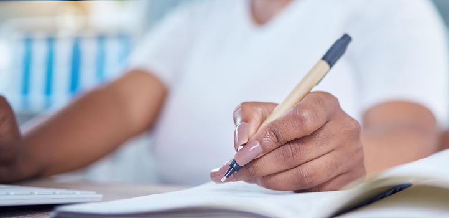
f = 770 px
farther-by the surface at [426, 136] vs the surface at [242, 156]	24.8 centimetres
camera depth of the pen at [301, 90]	50.5 centimetres
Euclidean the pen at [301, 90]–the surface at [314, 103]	2.3 centimetres
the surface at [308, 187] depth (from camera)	50.2 centimetres
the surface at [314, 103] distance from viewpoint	48.5 centimetres
